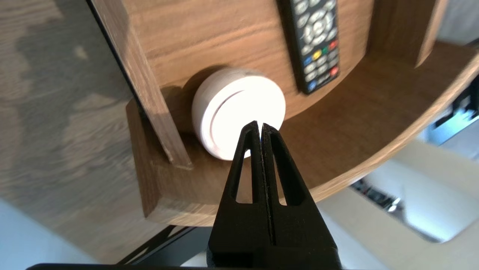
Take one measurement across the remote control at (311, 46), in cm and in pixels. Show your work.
True size ≈ 5.3 cm
Edges: (287, 47), (338, 45)
Size in the image = √((338 - 287)² + (47 - 45)²) = 51 px
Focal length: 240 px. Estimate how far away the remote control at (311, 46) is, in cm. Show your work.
Distance from the camera = focal length × true size / size in the image = 240 × 5.3 / 51 = 24.9 cm
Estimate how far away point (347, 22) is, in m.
0.265
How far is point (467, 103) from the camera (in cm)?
43.3
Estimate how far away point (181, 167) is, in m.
0.186
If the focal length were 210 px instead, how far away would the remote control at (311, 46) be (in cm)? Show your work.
Distance from the camera = focal length × true size / size in the image = 210 × 5.3 / 51 = 21.8 cm
